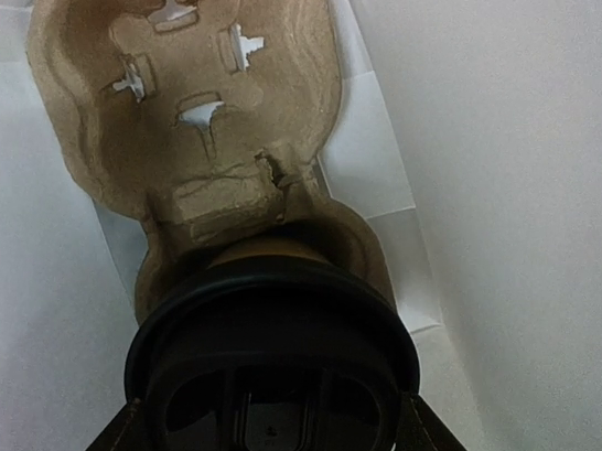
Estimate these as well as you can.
**Question:** Using depth, how far is the point at 277,228 from the point at 179,138? Tell me briefly.
**Answer:** Somewhere around 51 mm.

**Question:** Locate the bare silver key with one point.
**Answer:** I'd need a view that shows the bare silver key, and this one doesn't.

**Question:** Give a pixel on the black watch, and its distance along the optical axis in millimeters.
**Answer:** I don't see any black watch in this image.

**Question:** Estimate how far from the lens the point at 193,221 is. Tell me briefly.
**Answer:** The camera is 139 mm from the point at 193,221.

**Question:** Give the pixel coordinates of the pulp carrier.
**Answer:** 184,97

